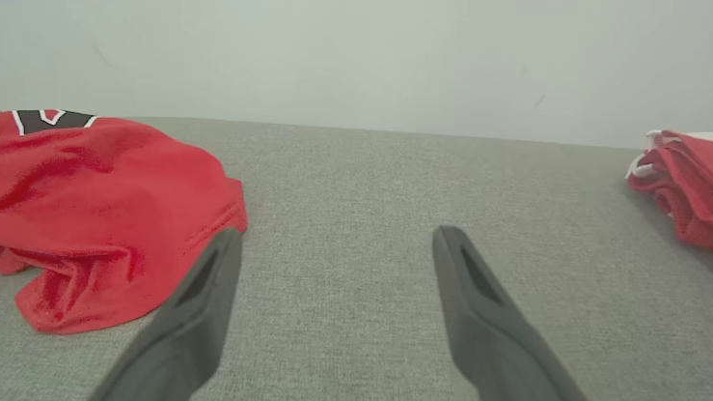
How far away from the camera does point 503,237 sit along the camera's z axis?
0.32m

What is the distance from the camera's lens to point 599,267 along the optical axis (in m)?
0.30

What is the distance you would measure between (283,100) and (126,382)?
2.030ft

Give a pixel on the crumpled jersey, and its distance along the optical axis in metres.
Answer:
(33,190), 0.264 metres

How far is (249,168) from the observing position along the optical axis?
383mm

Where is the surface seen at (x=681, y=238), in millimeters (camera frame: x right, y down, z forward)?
(219, 25, 321)

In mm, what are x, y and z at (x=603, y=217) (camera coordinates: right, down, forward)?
(181, 13, 351)

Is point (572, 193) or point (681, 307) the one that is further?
point (572, 193)

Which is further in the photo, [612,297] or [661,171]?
[661,171]

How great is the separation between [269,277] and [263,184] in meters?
0.11

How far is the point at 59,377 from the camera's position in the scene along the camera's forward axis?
0.20 metres

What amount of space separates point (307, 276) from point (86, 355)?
0.12 meters

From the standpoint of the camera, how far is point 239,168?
0.38 meters

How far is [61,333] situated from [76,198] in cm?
8.3

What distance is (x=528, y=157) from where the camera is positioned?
0.45 m

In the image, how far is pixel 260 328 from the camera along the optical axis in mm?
235

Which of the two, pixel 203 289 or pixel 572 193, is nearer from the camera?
pixel 203 289

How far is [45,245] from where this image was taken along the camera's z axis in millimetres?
240
